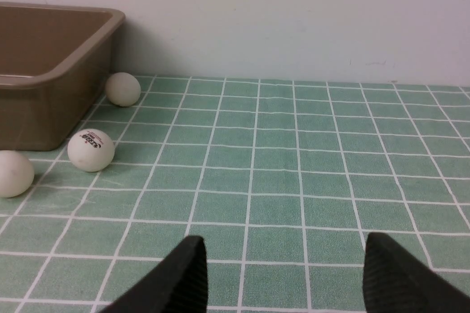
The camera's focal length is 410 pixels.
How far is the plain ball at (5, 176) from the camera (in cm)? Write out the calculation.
Real size ≈ 4.0 cm
Endpoints: (5, 150), (5, 197)
Size in the image = 197 − 150 = 47 px
Distance from the camera = focal length × real size ÷ size in the image = 410 × 4.0 ÷ 47 = 34.9 cm
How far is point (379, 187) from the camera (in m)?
0.392
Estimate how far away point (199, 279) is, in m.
0.107
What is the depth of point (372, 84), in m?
0.585
